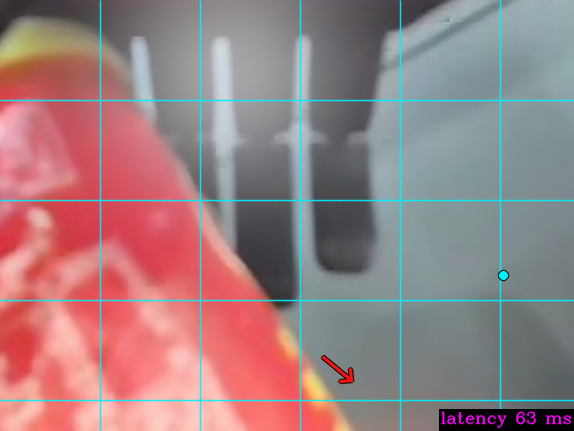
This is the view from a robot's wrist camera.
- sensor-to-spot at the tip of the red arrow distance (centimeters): 26.0
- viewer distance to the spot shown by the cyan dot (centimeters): 24.9
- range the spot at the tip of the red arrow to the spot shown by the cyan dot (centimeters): 8.1
